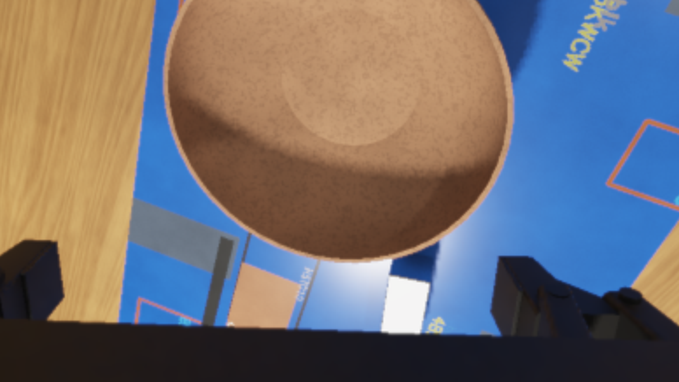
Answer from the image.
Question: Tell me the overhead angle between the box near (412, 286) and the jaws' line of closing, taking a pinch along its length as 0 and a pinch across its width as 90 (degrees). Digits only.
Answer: 88

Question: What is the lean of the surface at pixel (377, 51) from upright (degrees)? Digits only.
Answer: 90

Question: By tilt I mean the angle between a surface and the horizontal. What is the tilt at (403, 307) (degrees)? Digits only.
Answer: 0

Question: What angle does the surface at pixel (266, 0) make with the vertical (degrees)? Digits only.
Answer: 55

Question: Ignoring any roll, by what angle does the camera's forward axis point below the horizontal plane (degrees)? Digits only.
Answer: 58

